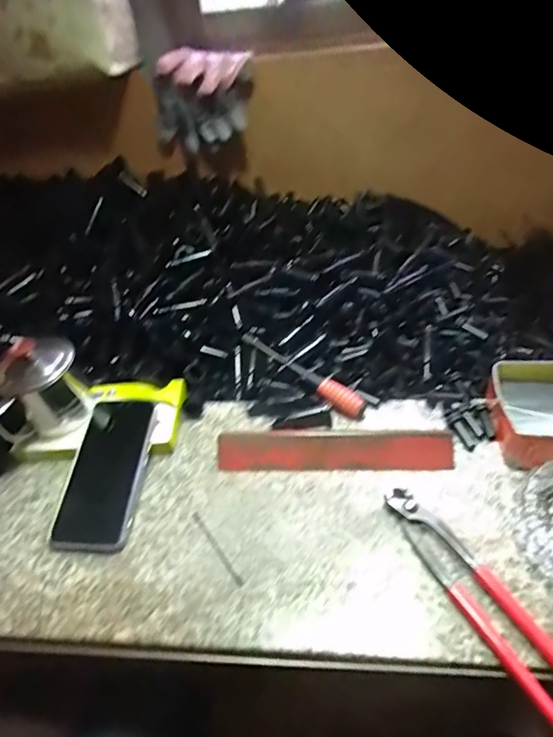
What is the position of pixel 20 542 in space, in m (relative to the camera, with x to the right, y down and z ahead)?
(-0.246, 0.167, 0.466)

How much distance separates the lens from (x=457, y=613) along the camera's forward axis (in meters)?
0.373

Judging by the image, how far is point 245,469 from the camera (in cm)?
49.2

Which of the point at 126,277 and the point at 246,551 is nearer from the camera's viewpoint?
the point at 246,551

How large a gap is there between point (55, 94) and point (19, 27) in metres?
0.126

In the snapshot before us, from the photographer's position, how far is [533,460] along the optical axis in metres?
0.446

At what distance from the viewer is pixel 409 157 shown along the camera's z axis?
74.0cm

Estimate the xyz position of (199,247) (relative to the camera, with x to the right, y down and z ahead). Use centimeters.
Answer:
(-10.2, -15.9, 63.9)

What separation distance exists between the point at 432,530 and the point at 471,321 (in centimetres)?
26.3

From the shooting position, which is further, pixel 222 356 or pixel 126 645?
pixel 222 356

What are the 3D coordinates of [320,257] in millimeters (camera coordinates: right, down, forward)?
(56, -144, 627)

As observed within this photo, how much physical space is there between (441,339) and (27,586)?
479mm

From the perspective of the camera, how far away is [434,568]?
15.60 inches

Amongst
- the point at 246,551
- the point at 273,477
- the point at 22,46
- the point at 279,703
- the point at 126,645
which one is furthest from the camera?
the point at 279,703

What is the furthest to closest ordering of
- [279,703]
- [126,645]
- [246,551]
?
[279,703] → [246,551] → [126,645]

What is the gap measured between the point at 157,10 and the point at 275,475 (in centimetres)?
62.2

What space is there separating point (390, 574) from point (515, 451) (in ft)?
0.542

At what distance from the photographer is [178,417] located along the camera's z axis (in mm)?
544

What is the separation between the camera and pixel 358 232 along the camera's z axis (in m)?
0.661

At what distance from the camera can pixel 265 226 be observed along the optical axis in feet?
2.249

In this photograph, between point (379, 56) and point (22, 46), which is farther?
point (379, 56)

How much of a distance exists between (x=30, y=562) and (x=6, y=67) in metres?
0.588

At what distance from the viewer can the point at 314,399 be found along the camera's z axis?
0.534m
